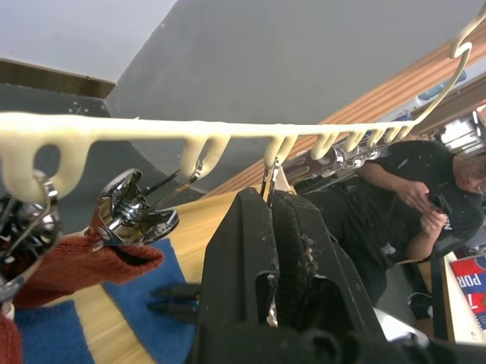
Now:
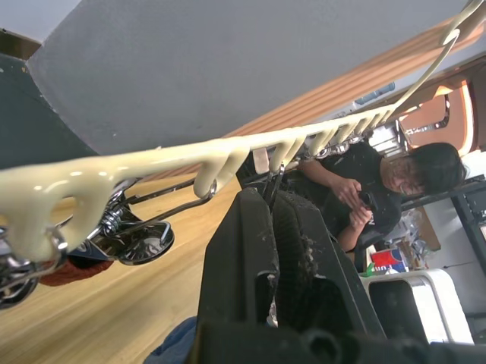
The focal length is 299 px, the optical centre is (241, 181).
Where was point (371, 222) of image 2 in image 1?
[448, 227]
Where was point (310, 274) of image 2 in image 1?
on the gripper
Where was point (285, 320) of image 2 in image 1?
on the gripper
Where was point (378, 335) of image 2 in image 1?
on the gripper
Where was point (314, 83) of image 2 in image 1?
[363, 89]
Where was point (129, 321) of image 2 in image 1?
hidden
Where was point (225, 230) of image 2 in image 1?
on the gripper
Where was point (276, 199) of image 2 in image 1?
on the gripper
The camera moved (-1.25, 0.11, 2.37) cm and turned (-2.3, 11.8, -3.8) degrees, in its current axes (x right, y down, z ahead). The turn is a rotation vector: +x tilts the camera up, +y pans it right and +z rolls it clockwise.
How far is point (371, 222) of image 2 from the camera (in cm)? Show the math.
Same point in image 1: (448, 227)
Lens distortion: small
With the camera's turn undone = (448, 227) rotated by (2.3, -11.8, 3.8) degrees = (364, 221)
Parallax in x = 364 - 371 = -7 px, too small to triangulate
Estimated depth ≈ 115.8 cm
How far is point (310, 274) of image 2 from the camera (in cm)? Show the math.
Same point in image 1: it moves with the camera, so can't triangulate
Estimated depth ≈ 6.2 cm
